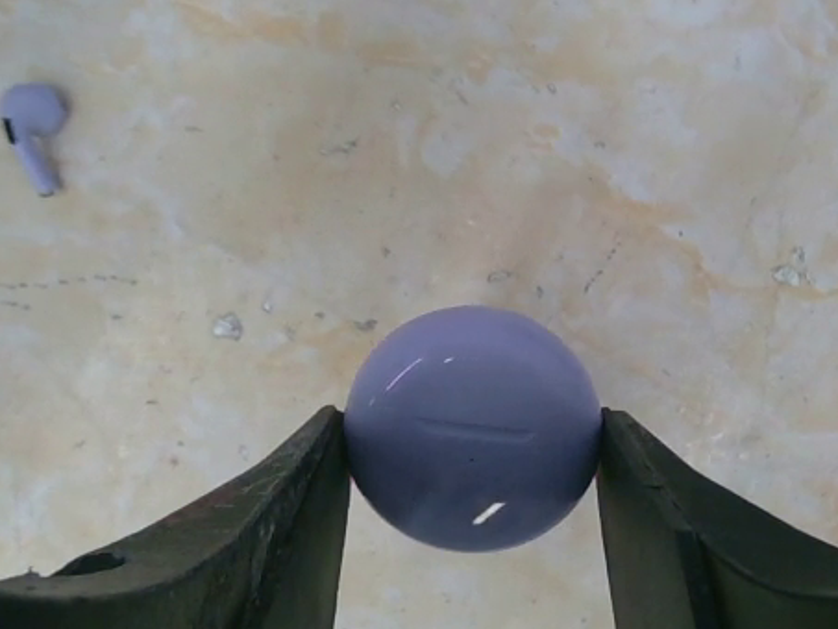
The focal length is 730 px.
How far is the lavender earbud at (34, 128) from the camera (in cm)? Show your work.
True span ≈ 3.0 cm
Endpoints: (34, 84), (34, 185)
Span in pixels = 185 - 84 = 101 px
Distance = focal length × true span / span in pixels = 730 × 3.0 / 101 = 21.7 cm
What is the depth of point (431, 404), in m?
0.127
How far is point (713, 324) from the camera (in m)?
0.216
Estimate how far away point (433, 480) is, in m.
0.129
